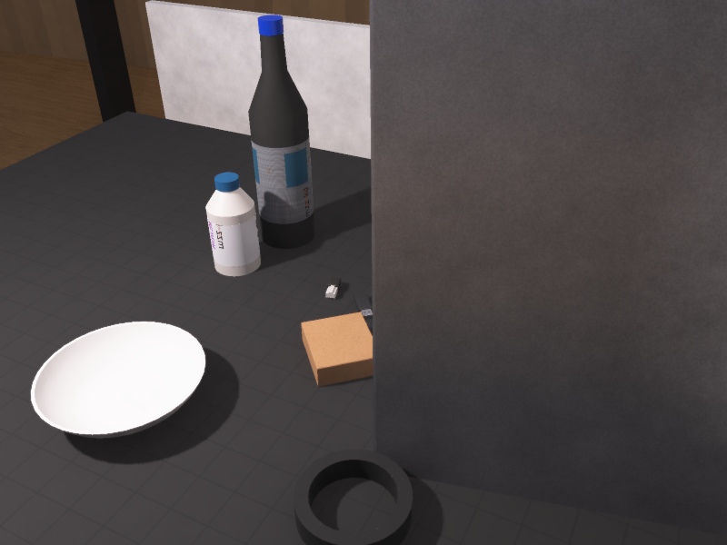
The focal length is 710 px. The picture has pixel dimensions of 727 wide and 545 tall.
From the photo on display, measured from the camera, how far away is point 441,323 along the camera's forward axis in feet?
1.77

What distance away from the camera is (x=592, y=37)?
0.40 metres

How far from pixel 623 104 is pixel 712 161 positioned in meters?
0.06

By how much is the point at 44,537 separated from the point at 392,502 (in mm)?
295

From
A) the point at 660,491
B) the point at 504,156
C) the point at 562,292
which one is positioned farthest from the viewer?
the point at 660,491

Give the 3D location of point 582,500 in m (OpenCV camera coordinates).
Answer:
(0.188, 0.196, 0.604)

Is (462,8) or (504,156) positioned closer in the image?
(462,8)

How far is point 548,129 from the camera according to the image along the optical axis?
43.8 centimetres

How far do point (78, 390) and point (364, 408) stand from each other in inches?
11.74

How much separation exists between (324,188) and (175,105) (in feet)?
1.88

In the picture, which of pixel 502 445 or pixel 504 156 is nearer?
pixel 504 156

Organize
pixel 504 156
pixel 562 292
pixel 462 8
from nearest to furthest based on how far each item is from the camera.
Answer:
pixel 462 8 → pixel 504 156 → pixel 562 292

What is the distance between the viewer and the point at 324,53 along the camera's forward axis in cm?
129.7

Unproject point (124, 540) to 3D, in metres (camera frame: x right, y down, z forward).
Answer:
(-0.200, 0.224, 0.589)

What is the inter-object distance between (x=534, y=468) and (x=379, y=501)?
0.451ft

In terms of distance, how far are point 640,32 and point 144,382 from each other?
0.58 m

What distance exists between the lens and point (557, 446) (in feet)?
1.89

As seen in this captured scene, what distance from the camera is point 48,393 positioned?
70.5cm

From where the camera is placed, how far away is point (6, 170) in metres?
1.21

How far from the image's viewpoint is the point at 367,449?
67.0cm

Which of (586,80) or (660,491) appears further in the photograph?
(660,491)

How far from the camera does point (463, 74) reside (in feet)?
1.42

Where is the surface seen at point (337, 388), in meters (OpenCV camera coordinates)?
(-0.027, 0.122, 0.741)
